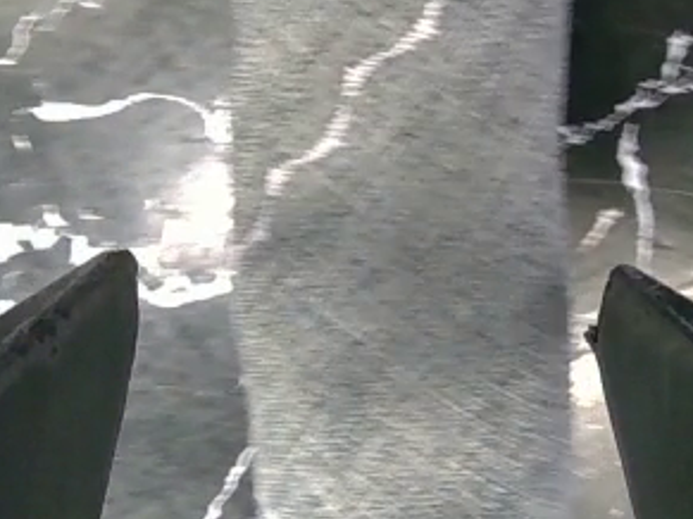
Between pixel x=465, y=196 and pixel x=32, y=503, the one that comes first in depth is pixel x=32, y=503.
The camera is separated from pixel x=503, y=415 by 15.5cm.
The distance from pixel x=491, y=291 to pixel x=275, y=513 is 5.7cm.
